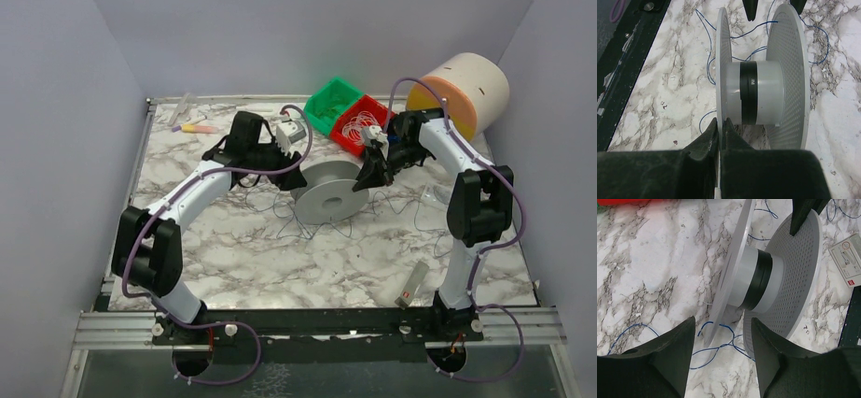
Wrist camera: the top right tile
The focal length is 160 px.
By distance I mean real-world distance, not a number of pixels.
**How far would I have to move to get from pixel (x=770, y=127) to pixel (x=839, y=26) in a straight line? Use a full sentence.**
The real-world distance between pixel (x=770, y=127) and pixel (x=839, y=26) is approximately 29.2 centimeters.

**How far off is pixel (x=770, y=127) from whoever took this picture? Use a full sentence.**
Measured from the camera, pixel (x=770, y=127) is 22.3 centimeters away.

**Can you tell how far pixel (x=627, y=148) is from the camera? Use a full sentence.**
As far as I can tell, pixel (x=627, y=148) is 31.9 centimeters from the camera.

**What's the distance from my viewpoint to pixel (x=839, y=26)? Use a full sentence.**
From the lens, pixel (x=839, y=26) is about 34.5 centimeters away.

